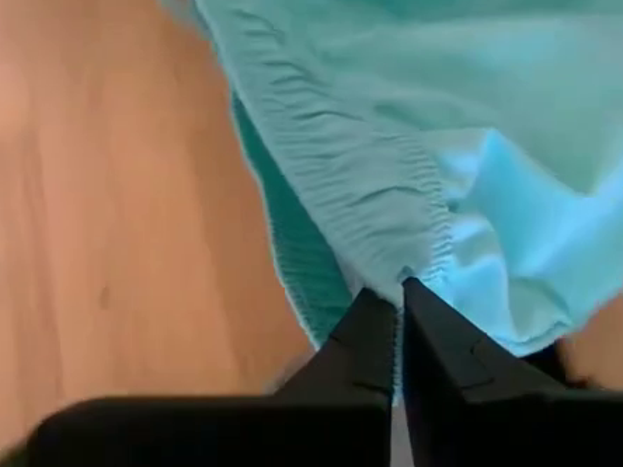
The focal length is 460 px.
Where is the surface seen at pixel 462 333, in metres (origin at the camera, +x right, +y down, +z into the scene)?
(0.024, 0.016, 0.072)

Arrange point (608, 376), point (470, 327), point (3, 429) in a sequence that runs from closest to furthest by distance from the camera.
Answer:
point (470, 327) < point (608, 376) < point (3, 429)

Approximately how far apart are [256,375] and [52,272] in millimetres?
137

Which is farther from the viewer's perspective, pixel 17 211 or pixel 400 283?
pixel 17 211

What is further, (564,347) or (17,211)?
(17,211)

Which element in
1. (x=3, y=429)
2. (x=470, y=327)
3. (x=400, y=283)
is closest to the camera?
(x=470, y=327)

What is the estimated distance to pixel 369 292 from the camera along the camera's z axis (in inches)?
3.60

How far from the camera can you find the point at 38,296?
0.273 m

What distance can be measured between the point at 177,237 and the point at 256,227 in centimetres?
4.5

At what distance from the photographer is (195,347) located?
0.795ft

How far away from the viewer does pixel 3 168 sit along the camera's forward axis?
30.3 centimetres

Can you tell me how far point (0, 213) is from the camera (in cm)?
29.4

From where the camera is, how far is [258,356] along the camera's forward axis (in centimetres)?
23.3

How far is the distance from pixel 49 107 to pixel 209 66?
11.0 cm

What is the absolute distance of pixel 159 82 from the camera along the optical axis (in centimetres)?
29.1

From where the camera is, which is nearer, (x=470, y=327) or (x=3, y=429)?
(x=470, y=327)

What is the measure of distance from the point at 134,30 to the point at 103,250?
0.485 feet

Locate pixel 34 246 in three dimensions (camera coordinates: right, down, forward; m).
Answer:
(-0.162, 0.007, 0.282)

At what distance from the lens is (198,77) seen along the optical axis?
0.286 m

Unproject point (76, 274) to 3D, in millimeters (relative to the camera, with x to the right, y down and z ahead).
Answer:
(-132, 23, 271)

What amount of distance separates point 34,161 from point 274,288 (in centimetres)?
17.9

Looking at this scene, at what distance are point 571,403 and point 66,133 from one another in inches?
12.75

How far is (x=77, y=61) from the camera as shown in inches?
12.28
